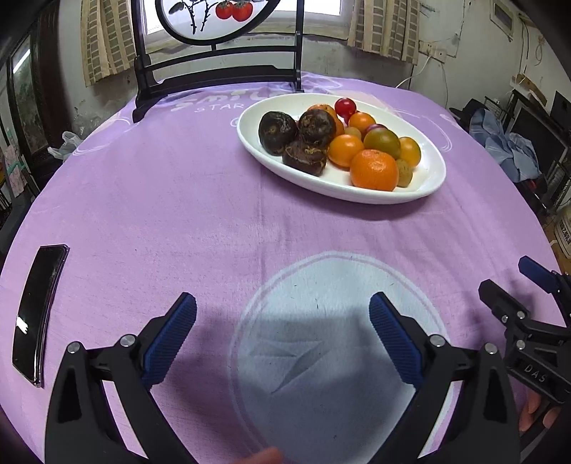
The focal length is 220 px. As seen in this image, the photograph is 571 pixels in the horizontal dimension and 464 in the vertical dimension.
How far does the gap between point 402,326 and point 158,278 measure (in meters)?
0.16

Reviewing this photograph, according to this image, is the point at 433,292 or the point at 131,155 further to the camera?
the point at 131,155

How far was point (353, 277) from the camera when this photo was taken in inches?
5.93

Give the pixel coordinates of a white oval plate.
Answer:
[433,178]

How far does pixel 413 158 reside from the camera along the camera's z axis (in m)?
0.21

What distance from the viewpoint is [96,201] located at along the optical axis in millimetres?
192

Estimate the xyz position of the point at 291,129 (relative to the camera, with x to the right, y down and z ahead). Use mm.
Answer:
(10, -108, 204)

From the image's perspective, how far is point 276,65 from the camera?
2.671 ft

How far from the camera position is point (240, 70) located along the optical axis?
1.171ft

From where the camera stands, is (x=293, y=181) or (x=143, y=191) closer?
(x=293, y=181)

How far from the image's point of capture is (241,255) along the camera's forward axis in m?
0.16

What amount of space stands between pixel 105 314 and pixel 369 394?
0.641 feet

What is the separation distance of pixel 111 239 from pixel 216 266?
0.12m

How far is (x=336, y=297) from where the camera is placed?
142 millimetres

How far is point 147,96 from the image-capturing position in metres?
0.35

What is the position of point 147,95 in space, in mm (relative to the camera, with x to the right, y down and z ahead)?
(-305, -315, 350)

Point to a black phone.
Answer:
(36, 314)

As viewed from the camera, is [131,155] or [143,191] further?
[131,155]

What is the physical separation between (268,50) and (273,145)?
293mm
